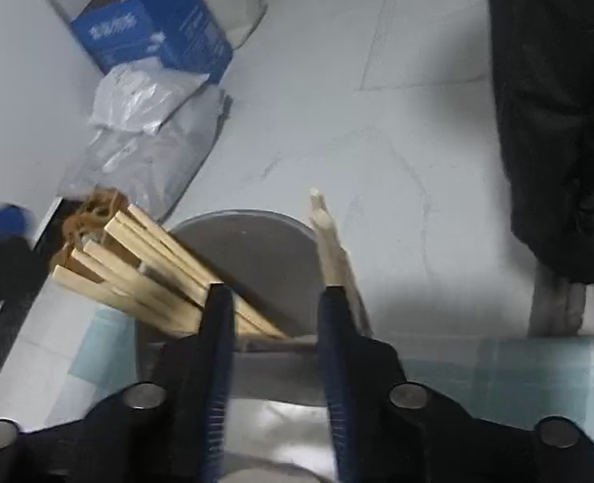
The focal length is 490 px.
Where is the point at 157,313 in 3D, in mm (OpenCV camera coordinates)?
(-60, 33, 207)

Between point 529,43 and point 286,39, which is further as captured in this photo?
point 286,39

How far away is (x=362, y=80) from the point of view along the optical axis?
1.129 m

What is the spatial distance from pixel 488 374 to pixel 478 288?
0.499 meters

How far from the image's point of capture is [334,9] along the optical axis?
1362 mm

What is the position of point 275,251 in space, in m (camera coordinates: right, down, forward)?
(-0.008, 0.004, 0.190)

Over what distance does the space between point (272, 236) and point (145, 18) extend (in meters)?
1.114

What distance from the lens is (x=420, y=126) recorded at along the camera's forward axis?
38.58 inches

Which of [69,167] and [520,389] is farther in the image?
[69,167]

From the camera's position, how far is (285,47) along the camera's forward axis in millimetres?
1339

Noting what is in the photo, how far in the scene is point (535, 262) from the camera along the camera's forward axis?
0.730 metres

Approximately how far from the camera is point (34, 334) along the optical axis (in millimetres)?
1059

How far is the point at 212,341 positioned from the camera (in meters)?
0.101

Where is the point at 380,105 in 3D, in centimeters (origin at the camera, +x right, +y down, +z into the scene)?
(18.9, -29.7, 105.4)

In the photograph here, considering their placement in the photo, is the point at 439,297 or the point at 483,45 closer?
the point at 439,297

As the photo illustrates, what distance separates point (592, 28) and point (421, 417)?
0.660 ft

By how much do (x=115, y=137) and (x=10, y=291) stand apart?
3.791 ft

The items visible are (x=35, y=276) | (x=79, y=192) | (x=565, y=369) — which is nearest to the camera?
(x=35, y=276)

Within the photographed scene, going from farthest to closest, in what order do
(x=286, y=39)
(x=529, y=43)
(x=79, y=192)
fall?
(x=286, y=39) > (x=79, y=192) > (x=529, y=43)

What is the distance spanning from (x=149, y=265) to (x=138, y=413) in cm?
12.7

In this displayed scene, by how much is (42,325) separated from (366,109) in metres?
0.919

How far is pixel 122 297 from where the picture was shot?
20.0 cm

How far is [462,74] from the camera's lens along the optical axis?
101.5cm
